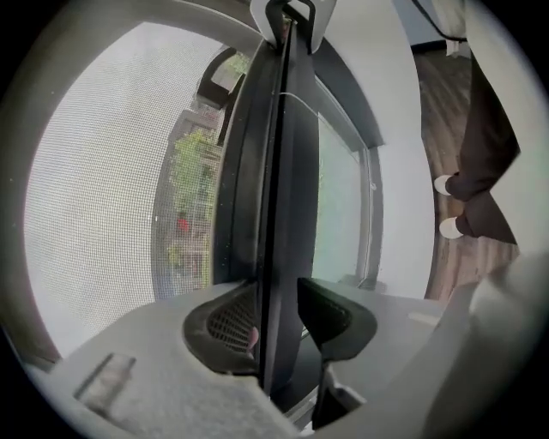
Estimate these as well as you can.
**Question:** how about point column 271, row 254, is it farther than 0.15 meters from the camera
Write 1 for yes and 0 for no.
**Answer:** 0

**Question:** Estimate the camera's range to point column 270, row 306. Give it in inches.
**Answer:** 4.6 inches

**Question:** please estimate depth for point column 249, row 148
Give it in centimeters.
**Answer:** 11.5 centimeters

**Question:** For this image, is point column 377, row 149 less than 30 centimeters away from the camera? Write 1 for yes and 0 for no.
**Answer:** 0

